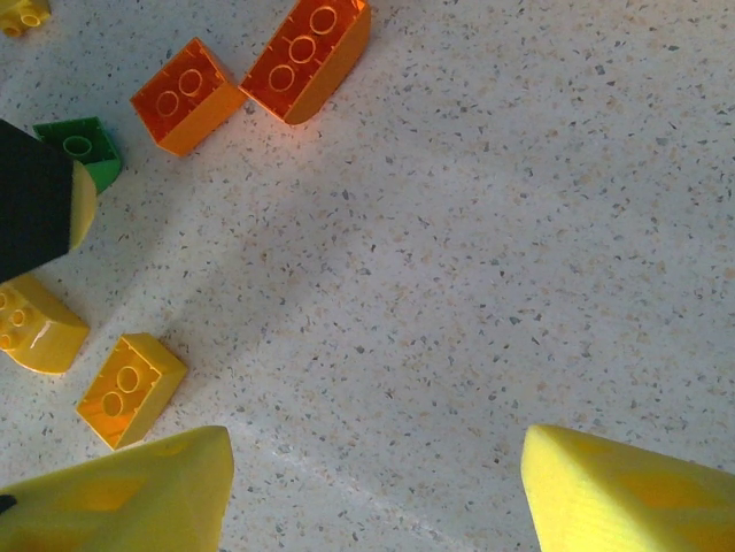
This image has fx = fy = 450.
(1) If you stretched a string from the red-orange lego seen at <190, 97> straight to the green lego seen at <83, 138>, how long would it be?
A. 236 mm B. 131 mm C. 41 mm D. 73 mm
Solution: D.
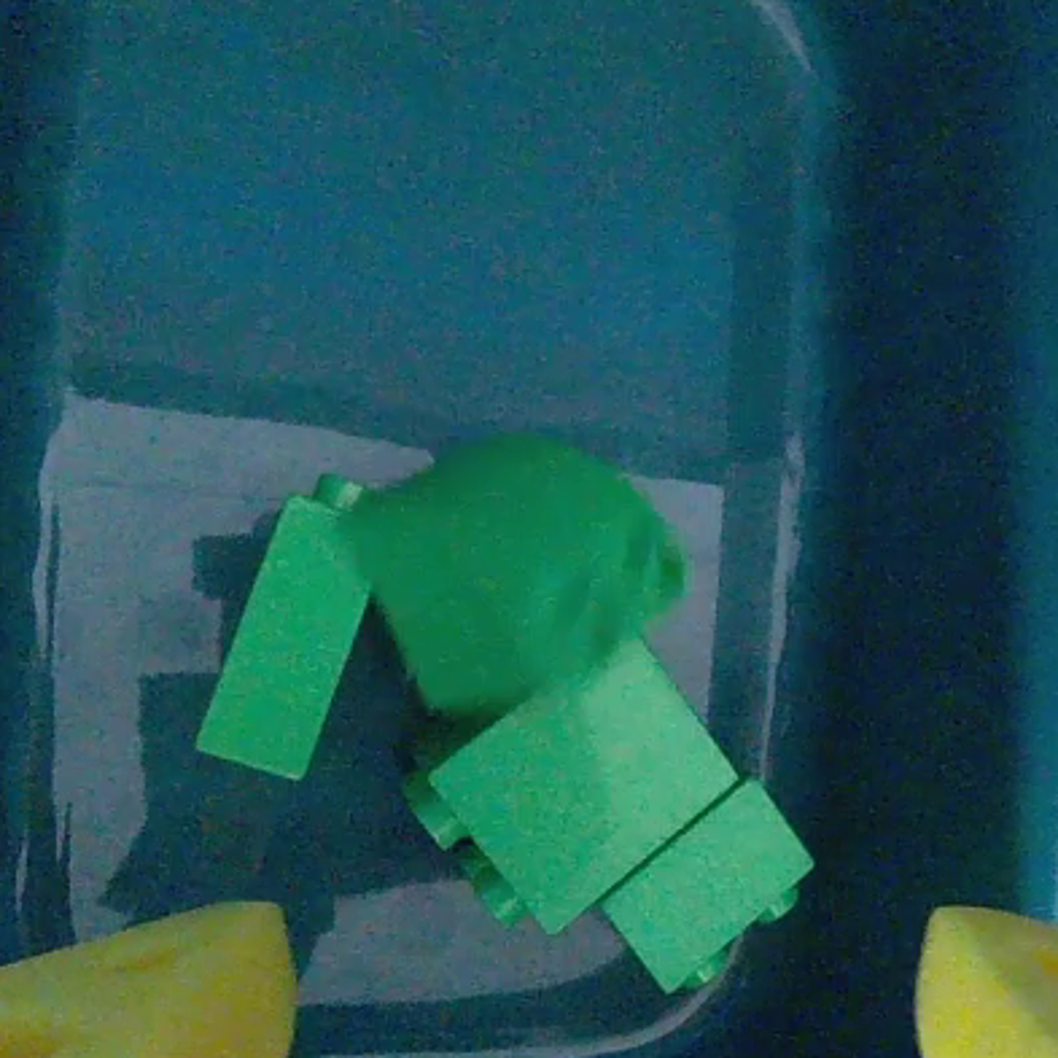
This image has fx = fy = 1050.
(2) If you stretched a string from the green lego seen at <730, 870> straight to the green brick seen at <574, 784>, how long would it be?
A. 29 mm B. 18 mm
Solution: A.
